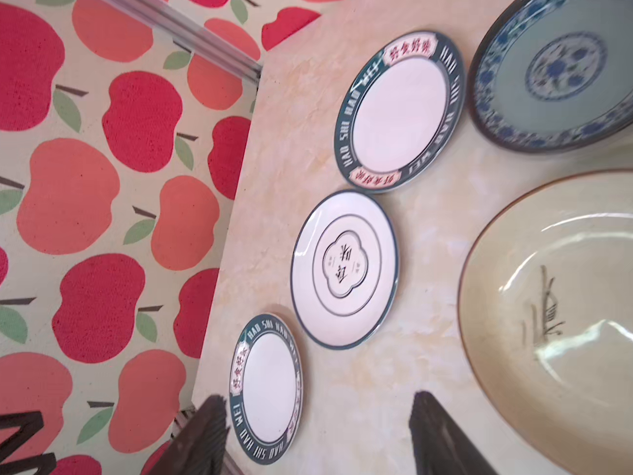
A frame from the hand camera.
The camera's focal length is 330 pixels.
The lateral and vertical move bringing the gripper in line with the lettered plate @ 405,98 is eleven centimetres to the right and four centimetres up.
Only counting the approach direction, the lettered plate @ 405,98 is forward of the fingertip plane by thirty-four centimetres.
